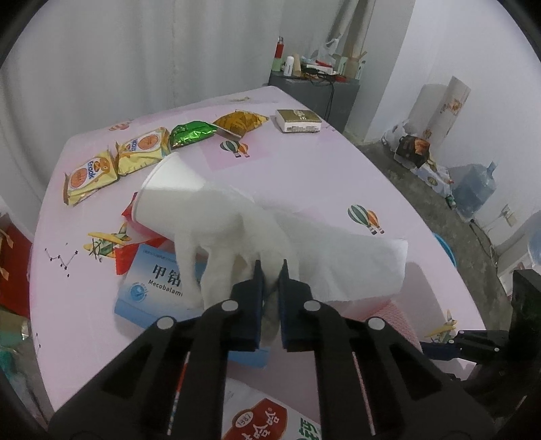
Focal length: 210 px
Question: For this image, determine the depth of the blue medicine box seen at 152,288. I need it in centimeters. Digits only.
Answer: 14.1

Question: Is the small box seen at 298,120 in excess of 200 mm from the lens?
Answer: Yes.

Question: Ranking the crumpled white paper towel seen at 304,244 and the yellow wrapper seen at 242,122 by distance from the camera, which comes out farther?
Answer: yellow wrapper

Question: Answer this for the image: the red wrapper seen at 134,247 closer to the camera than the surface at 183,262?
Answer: No.

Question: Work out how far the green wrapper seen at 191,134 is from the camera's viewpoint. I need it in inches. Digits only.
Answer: 11.5

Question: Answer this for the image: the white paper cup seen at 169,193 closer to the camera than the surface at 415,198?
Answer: Yes.

